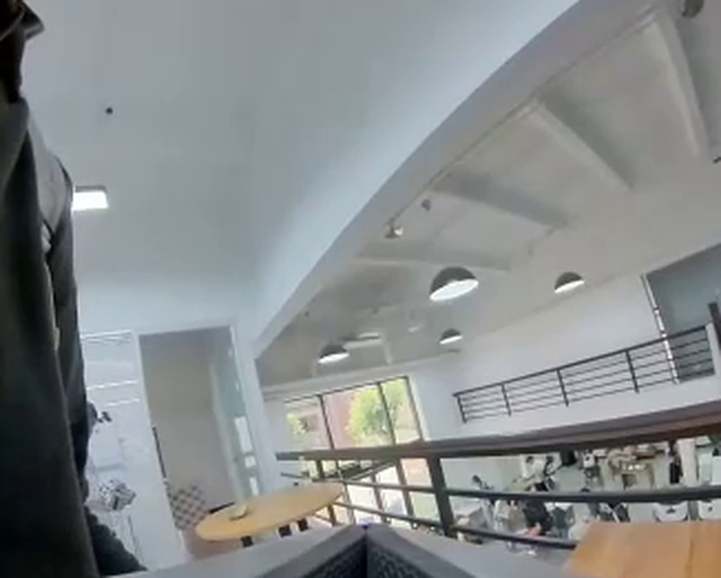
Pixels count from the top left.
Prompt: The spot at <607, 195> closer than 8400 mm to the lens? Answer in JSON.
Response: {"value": true}

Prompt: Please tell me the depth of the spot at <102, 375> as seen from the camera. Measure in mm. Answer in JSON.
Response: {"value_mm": 2418}

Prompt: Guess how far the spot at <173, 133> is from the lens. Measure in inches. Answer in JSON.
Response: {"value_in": 102.3}

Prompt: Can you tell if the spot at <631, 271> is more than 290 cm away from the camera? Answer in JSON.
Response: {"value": true}

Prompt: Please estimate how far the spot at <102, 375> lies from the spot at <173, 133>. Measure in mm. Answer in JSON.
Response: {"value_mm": 2105}

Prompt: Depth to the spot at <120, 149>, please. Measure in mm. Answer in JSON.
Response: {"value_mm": 2508}

